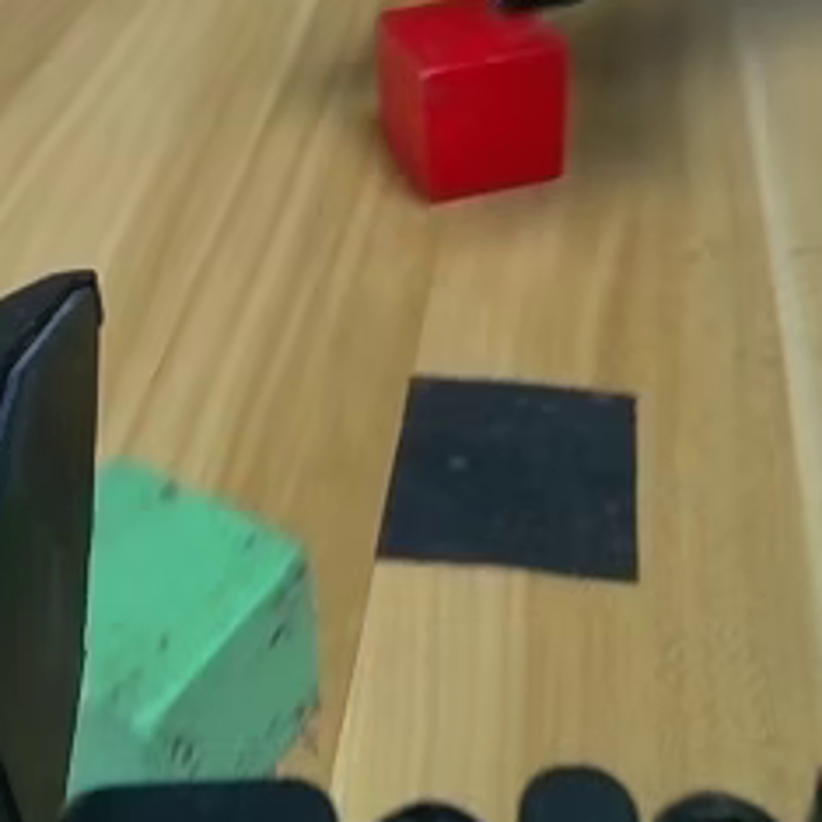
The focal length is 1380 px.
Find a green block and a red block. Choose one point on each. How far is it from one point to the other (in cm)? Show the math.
Green block: at (197, 606), depth ≈ 20.2 cm
Red block: at (470, 71), depth ≈ 34.7 cm
Difference across the image ≈ 11.0 cm
Depth difference = 34.7 − 20.2 = 14.5 cm
Distance = √(difference across the image² + depth difference²) = √(11.0² + 14.5²) = 18.2 cm
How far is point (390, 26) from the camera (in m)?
0.368
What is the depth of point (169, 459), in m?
0.285
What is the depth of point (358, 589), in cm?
25.5
